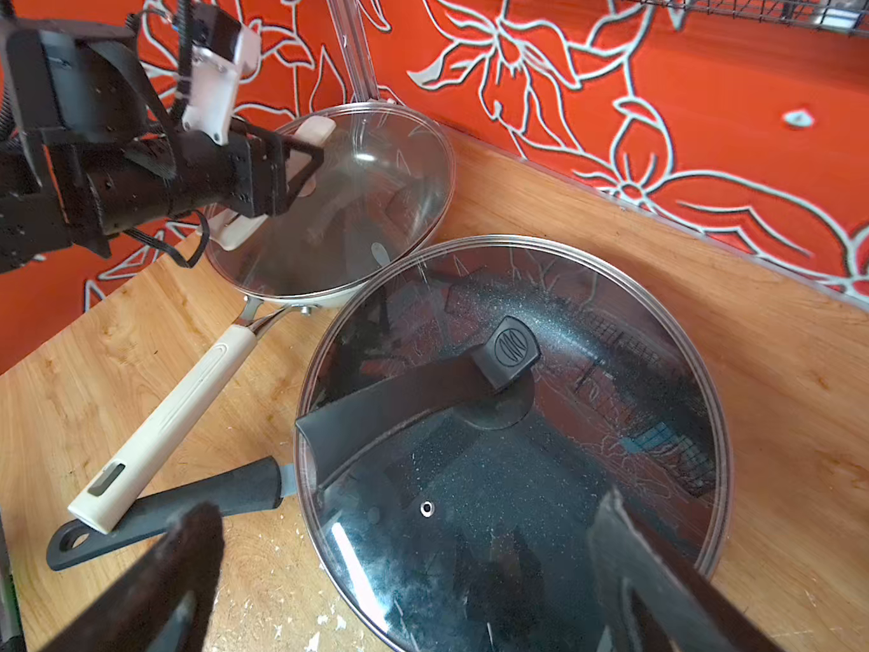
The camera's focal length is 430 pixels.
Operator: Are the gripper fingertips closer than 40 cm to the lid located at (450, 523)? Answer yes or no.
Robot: Yes
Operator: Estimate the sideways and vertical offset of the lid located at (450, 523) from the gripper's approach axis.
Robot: Right by 2.4 cm, then down by 16.2 cm
